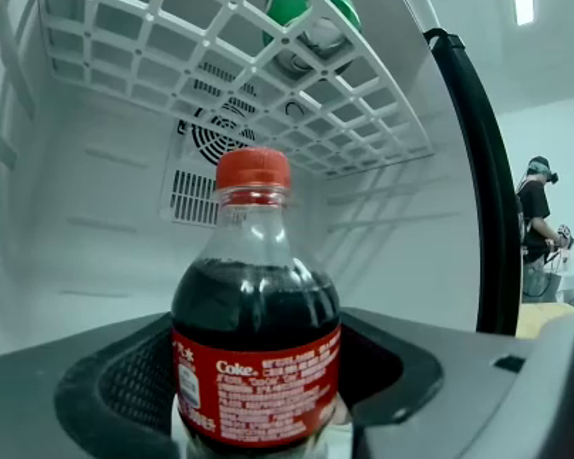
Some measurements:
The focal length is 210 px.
Along the viewing direction, how far away is the point at x=300, y=176?
Answer: 0.303 m
Estimate how far from the lens the point at x=188, y=205 is.
Answer: 0.188 m
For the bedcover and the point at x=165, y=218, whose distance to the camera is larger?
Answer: Not in view
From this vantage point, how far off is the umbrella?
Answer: Not in this picture
